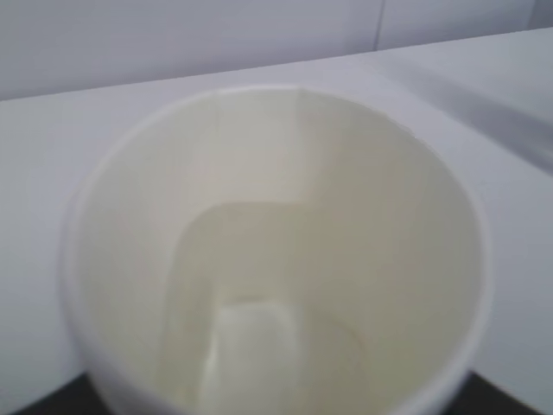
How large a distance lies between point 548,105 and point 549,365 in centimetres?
26.9

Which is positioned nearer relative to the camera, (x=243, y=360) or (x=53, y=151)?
(x=243, y=360)

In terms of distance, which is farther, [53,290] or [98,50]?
[98,50]

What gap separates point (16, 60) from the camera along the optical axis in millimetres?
264

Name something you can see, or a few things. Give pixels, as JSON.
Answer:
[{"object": "cup", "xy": [277, 259]}]

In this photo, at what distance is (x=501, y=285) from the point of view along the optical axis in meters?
0.178

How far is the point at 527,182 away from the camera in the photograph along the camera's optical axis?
246 mm

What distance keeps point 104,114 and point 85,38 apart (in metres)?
0.057

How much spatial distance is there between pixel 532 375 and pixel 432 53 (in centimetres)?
35.8

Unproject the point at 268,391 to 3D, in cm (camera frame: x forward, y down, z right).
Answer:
(13.8, 6.4, -0.3)

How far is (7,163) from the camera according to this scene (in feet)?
0.700

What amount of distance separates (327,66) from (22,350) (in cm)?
31.3

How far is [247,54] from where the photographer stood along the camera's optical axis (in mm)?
353

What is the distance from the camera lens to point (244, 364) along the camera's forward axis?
0.144 m

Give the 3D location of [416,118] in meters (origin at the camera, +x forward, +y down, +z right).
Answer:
(0.303, -0.054, 0.099)

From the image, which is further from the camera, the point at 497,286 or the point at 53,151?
the point at 53,151

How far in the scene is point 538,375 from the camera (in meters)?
0.145

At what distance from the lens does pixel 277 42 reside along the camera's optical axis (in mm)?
364
